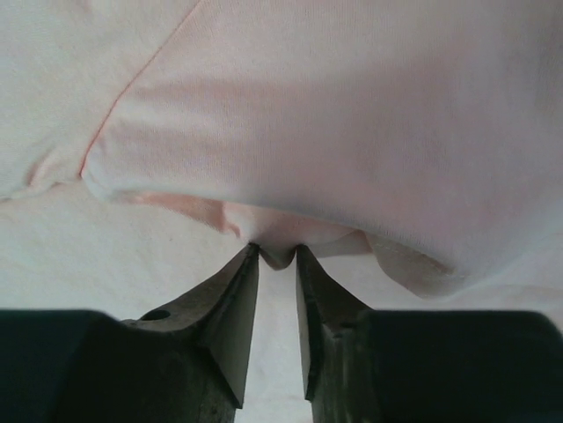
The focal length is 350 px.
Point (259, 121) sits 11.9 centimetres from the camera.
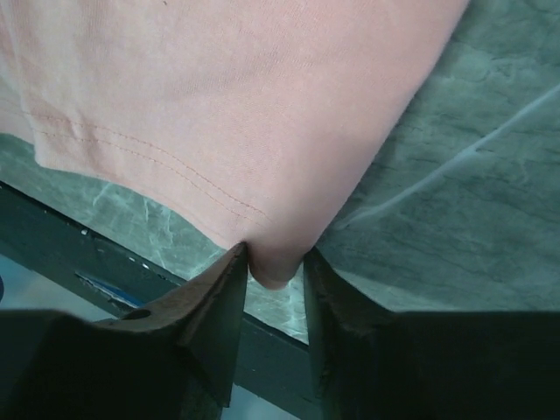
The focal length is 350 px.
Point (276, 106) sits 10.3 centimetres from the camera.
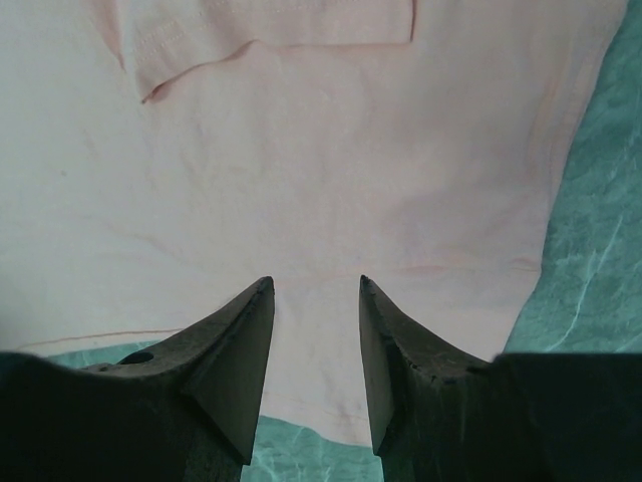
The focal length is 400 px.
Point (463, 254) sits 23.1 centimetres from the camera.
